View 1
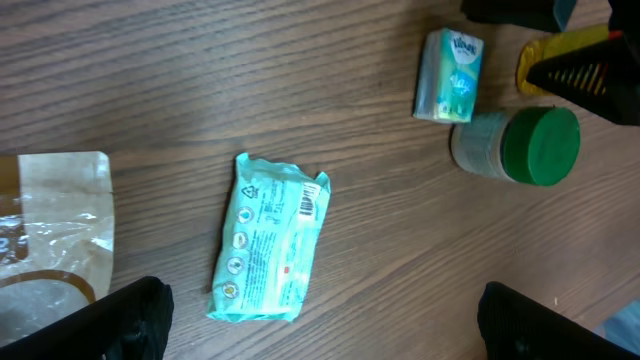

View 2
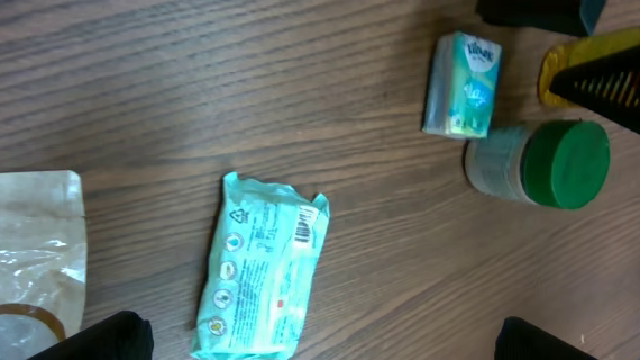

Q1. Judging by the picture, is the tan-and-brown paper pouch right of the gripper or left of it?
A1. left

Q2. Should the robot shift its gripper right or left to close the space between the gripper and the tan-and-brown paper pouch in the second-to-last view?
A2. left

